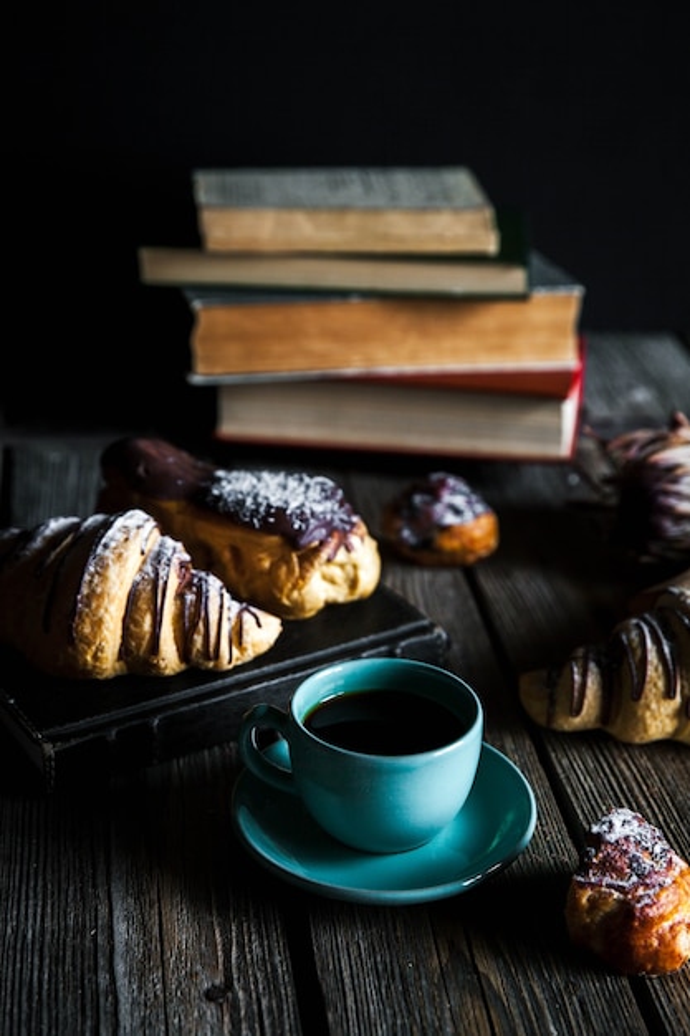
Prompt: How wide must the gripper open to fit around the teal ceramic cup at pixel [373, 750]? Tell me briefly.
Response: About 7.5 cm.

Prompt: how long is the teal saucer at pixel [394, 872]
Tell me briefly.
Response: Best guess, 11.3 cm.

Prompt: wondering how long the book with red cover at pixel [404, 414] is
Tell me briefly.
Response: Around 20.1 cm long.

